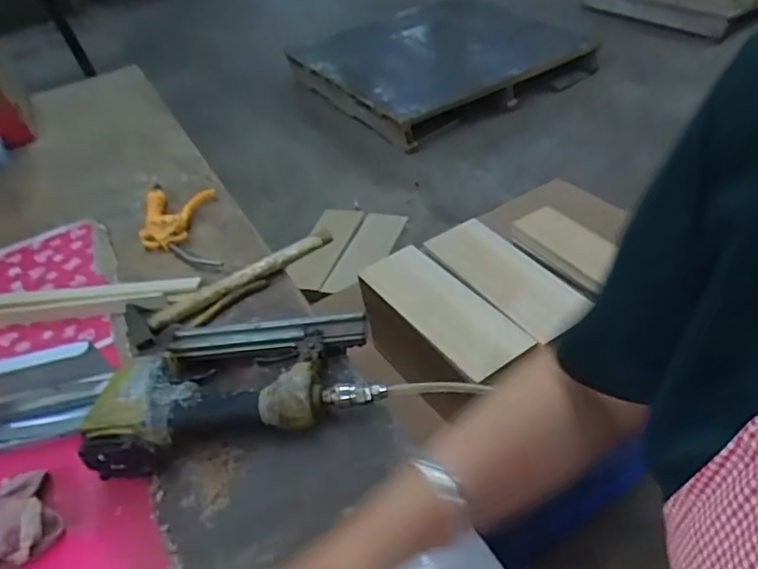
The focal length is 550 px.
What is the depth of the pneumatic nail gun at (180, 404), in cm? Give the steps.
Opposite edges: (80, 428), (366, 342)
Real size ≈ 28.6 cm
Size in the image = √((366 − 80)² + (428 − 342)²) = 299 px
Depth = focal length × real size / size in the image = 550 × 28.6 / 299 = 52.6 cm
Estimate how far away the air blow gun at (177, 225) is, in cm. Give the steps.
Opposite edges: (154, 184), (221, 267)
Real size ≈ 14.2 cm
Size in the image = √((221 − 154)² + (267 − 184)²) = 107 px
Depth = focal length × real size / size in the image = 550 × 14.2 / 107 = 73.0 cm
